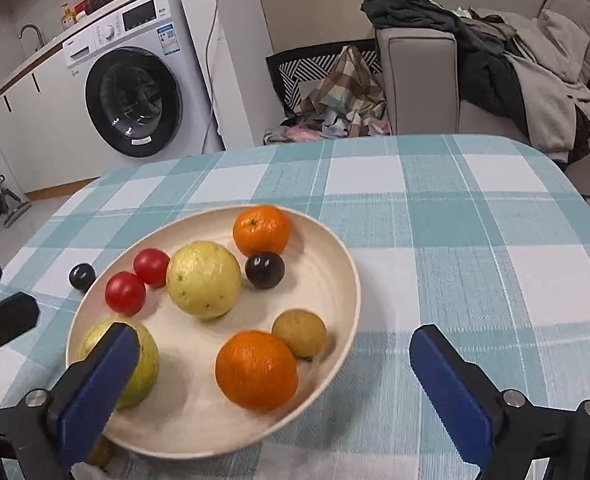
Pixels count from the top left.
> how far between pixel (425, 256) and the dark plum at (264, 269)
approximately 115 millimeters
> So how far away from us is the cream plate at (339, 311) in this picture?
approximately 189 millimeters
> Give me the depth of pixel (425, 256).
approximately 225 millimeters
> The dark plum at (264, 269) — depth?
approximately 213 millimeters
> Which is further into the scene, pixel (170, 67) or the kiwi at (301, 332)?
pixel (170, 67)
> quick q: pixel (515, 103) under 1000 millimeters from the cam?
yes
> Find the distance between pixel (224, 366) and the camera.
approximately 145 millimeters
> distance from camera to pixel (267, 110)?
approximately 1396 millimeters
